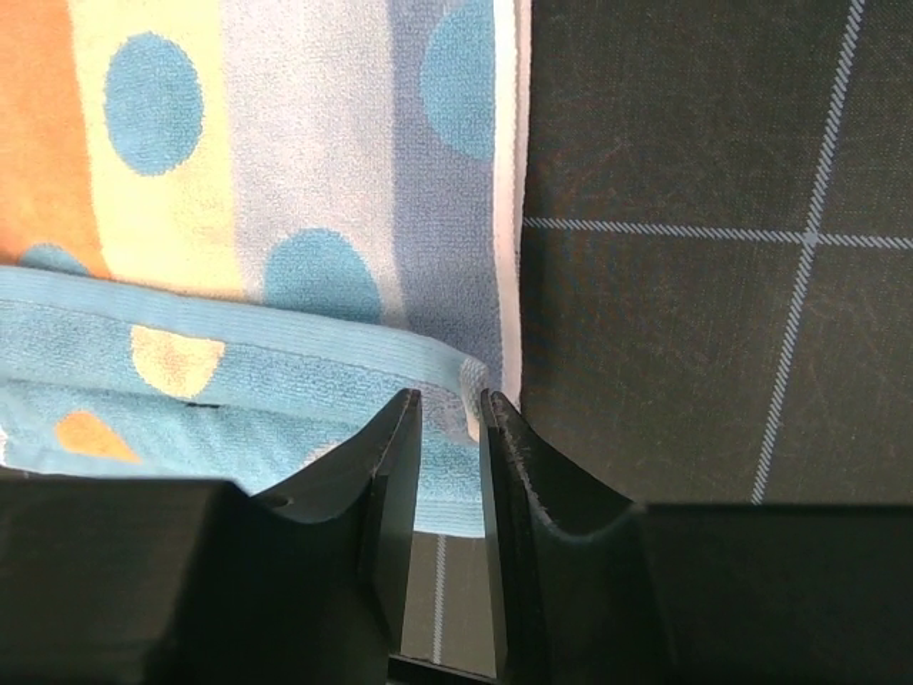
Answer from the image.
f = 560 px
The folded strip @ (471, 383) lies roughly 0.7 inches from the fingertips.
